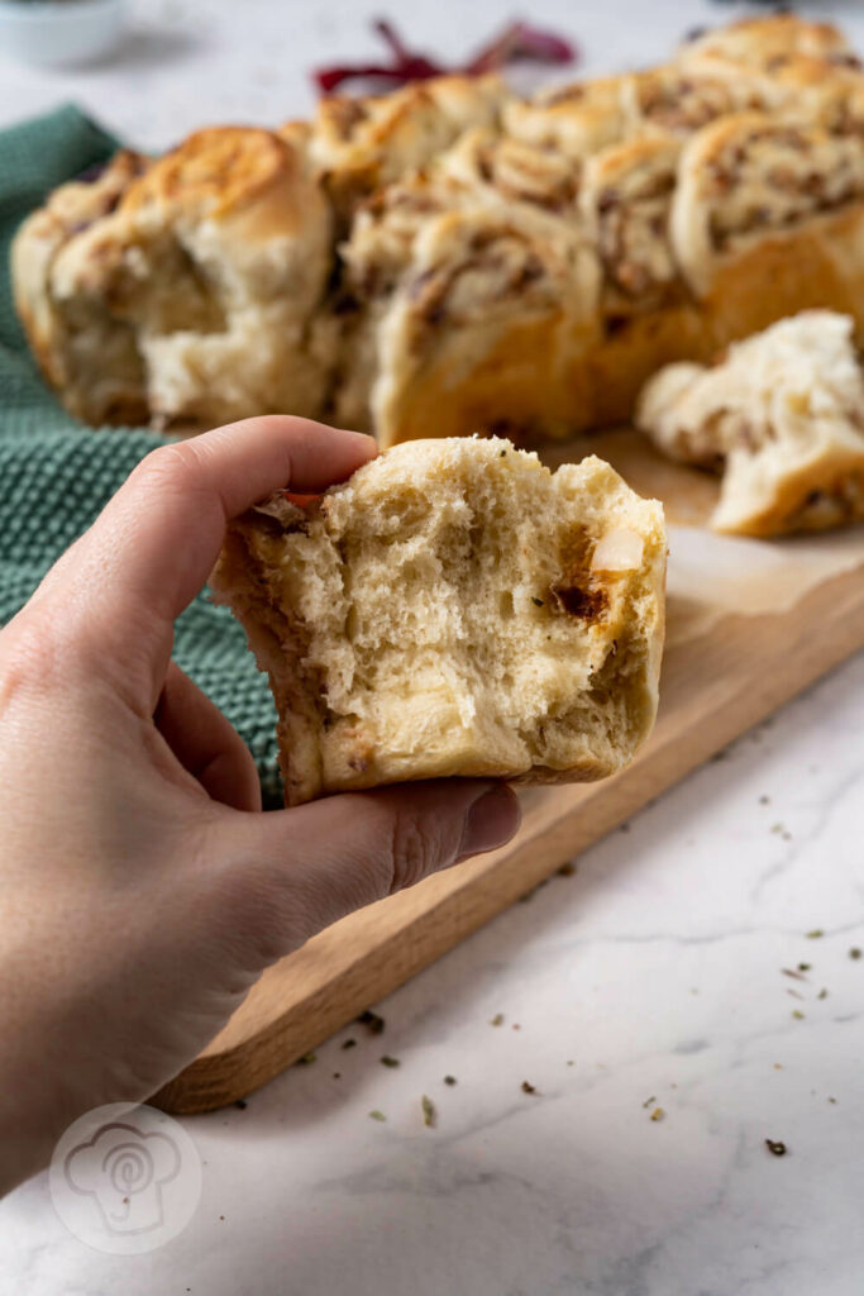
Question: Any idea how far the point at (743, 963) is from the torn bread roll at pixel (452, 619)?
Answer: approximately 10.6 cm

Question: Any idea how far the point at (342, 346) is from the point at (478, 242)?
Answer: approximately 4.1 cm

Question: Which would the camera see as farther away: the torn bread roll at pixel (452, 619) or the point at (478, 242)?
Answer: the point at (478, 242)

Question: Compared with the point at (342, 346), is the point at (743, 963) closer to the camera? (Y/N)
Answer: Y

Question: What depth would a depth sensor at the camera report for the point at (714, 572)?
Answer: approximately 46.8 cm

